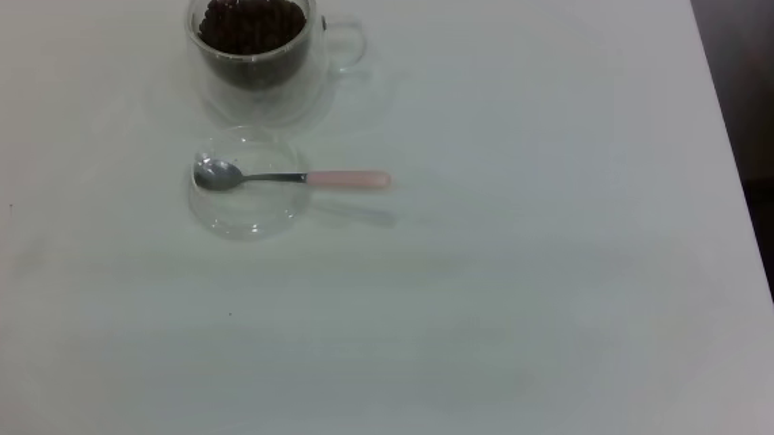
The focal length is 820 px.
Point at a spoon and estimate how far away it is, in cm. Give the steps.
Location: (218, 175)
Endpoints: (192, 172), (386, 188)
Size in the image = √((386 − 192)² + (188 − 172)²) = 195 px
Physical size ≈ 13.5 cm
Distance = focal length × physical size / size in the image = 820 × 13.5 / 195 = 56.8 cm
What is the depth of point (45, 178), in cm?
59.3
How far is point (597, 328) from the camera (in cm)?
51.4
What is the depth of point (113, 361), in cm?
52.0
